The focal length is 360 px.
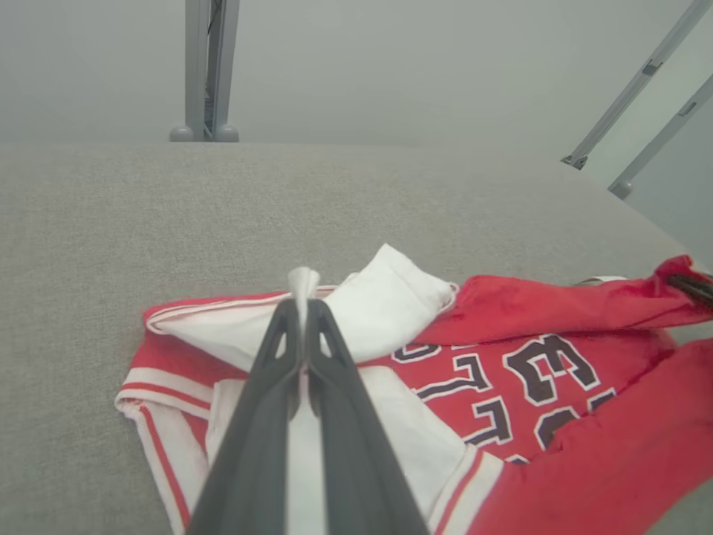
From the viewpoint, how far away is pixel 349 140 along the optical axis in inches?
29.80

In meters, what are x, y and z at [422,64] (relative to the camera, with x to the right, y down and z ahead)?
(0.118, -0.371, 0.697)

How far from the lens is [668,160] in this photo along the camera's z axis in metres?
0.989

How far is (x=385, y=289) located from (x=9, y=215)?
0.804 ft

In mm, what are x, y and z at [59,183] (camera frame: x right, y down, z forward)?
(-220, -64, 244)

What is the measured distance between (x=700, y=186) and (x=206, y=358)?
120.3cm

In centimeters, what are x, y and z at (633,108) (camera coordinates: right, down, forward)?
(71.2, -41.1, 102.1)

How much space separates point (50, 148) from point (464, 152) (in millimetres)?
473

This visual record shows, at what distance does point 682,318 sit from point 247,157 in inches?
15.15

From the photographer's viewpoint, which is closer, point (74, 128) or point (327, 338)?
point (327, 338)

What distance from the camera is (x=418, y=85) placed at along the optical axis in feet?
2.384

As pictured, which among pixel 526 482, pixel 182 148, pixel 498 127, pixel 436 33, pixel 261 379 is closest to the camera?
pixel 261 379

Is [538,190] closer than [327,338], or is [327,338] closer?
[327,338]

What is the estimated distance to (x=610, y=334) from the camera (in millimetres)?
300

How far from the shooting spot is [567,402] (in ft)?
0.775

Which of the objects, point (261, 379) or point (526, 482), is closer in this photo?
point (261, 379)

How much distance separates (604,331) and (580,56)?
0.789 m

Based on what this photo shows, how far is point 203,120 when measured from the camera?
0.598 m

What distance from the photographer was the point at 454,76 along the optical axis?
74.7 centimetres

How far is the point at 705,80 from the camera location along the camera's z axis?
2.951ft

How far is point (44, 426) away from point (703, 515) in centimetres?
38.6

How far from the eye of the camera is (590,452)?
0.685 feet

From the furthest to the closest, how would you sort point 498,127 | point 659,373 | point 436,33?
point 498,127 → point 436,33 → point 659,373
